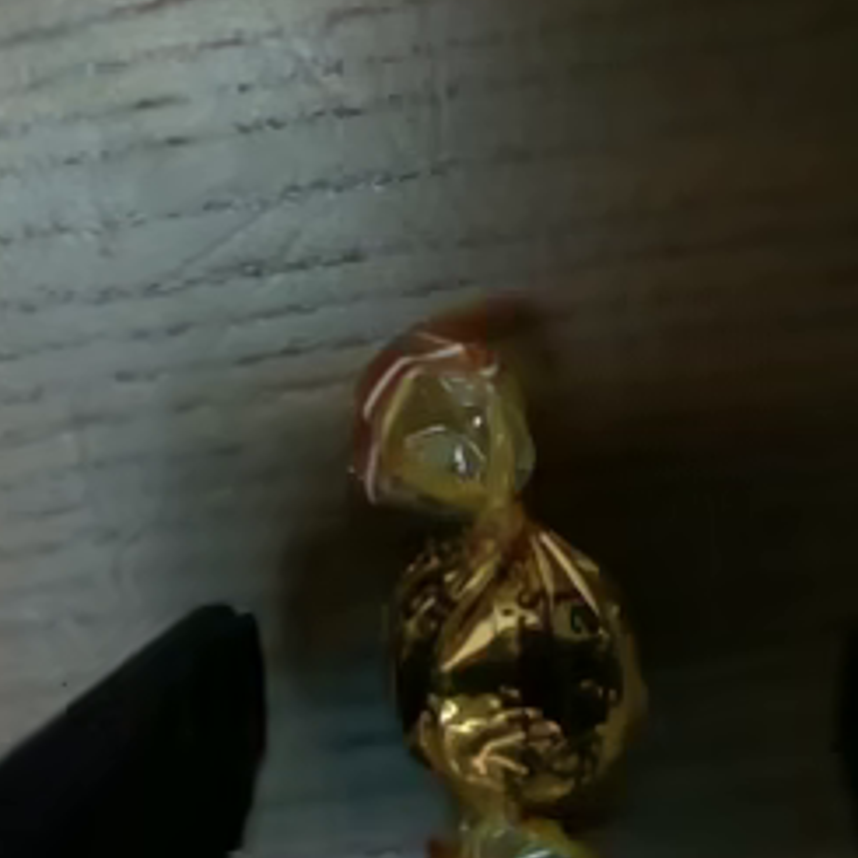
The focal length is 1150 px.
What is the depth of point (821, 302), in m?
0.10
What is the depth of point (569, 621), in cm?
9.3
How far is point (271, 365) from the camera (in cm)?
10.1
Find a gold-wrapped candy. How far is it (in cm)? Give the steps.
Position in the image: (520, 691)
Endpoints: (389, 625), (609, 581)
Span in pixels = √((609 - 389)² + (625 - 581)²) = 224 px
Physical span ≈ 1.8 cm
Distance = focal length · physical span / span in pixels = 1150 · 1.8 / 224 = 9.2 cm
